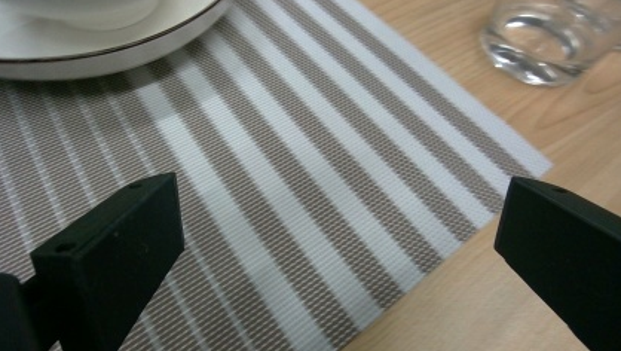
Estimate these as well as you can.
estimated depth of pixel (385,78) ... 183 mm
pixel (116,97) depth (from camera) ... 163 mm
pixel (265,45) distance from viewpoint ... 189 mm
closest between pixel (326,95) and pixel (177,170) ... pixel (177,170)
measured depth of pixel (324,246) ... 132 mm
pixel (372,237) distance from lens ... 136 mm
